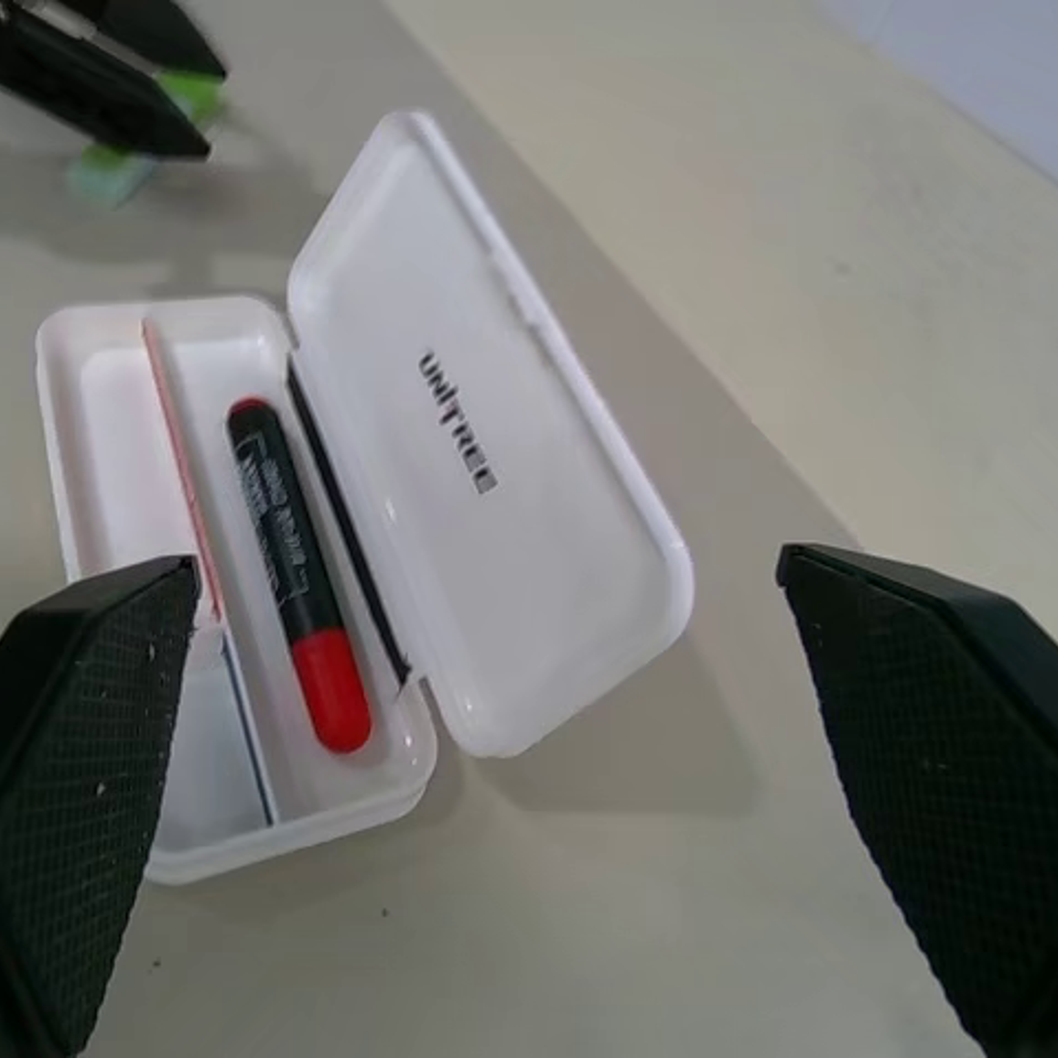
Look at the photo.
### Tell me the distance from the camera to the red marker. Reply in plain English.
Measured from the camera, the red marker is 25.1 centimetres away.

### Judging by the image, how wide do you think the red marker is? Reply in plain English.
A gripper closing on the red marker needs an opening of about 1.7 centimetres.

